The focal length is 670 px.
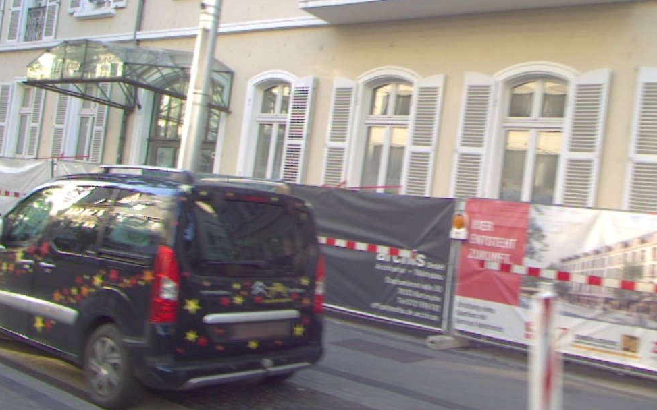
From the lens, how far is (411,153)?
10538 mm

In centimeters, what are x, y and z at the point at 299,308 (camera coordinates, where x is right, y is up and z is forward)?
(-23, -86, 584)

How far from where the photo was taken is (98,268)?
5.57m

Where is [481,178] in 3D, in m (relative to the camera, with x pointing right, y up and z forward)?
(2.26, 0.38, 9.63)

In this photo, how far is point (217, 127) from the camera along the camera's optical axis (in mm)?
14199

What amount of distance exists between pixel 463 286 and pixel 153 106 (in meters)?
9.39

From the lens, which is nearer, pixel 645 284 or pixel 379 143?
pixel 645 284

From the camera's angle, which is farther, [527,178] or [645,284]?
[527,178]

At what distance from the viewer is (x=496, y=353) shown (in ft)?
28.1

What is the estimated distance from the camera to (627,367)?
309 inches

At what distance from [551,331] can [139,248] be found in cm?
314

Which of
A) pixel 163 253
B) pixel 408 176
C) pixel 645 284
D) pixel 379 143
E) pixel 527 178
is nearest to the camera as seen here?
pixel 163 253

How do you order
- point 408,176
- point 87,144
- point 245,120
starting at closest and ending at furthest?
point 408,176, point 245,120, point 87,144

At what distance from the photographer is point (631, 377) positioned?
7.63 meters

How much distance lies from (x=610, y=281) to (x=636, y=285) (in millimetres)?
309

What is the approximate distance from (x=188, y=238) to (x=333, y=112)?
22.4 ft

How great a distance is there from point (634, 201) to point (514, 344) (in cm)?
249

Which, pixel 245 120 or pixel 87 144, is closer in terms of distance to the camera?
pixel 245 120

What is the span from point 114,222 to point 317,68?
7.12m

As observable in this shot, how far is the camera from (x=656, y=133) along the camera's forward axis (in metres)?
7.95

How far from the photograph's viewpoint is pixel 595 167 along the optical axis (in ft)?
27.6

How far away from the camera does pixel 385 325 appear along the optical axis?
1007 cm

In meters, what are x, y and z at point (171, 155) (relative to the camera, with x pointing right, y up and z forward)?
(-3.26, 1.00, 15.17)
